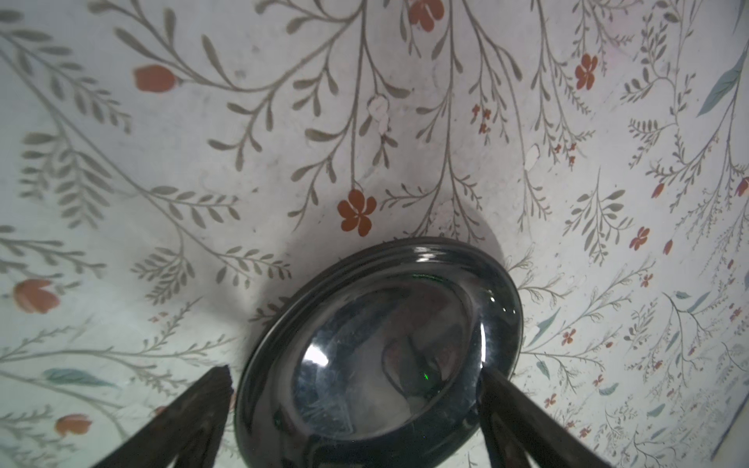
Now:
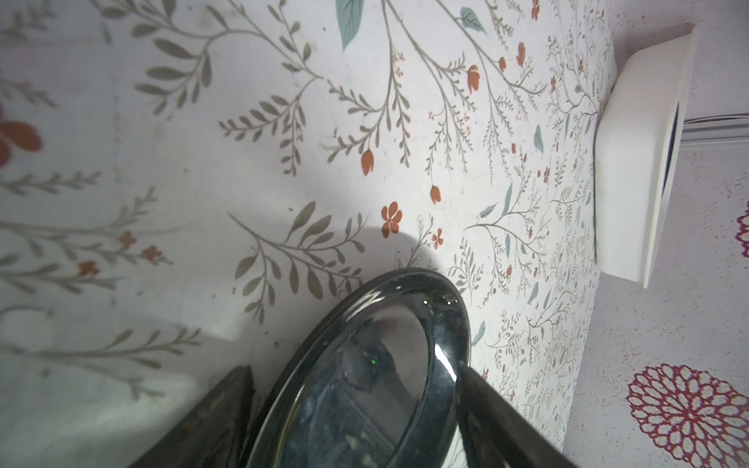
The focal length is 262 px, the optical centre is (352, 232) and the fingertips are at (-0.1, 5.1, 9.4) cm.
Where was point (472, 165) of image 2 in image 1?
[698, 249]
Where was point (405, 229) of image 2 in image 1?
[639, 253]
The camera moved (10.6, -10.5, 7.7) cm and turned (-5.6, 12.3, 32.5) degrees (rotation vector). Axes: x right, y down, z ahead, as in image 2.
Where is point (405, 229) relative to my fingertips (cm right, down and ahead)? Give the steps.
In image 1: (639, 253)
Lens distortion: small
Corrected for the turn = (639, 253) rotated by (5.6, -12.3, -32.5) degrees = (511, 107)
Disparity in y = 107 − 229 = -122 px
Pixels from centre = 107 − 232 = -125 px
Depth = (focal length × move down − pixels from centre × move ahead) ÷ disparity = (262 × (-10.5) − (-125) × 7.7) ÷ (-122) = (-2751 − (-962.5)) ÷ (-122) = -1788.5 ÷ (-122) = 14.7 cm
Right of the camera = (x − centre x) × depth ÷ focal length = (405 − 352) × 14.7 ÷ 262 = 3.0 cm
Down from the camera = (y − centre y) × depth ÷ focal length = (229 − 232) × 14.7 ÷ 262 = -0.2 cm
Offset = (right, down, depth) − fingertips = (3.0, -0.2, 14.7) − (-0.1, 5.1, 9.4) = (3.1, -5.3, 5.3) cm
Between the fingers? no
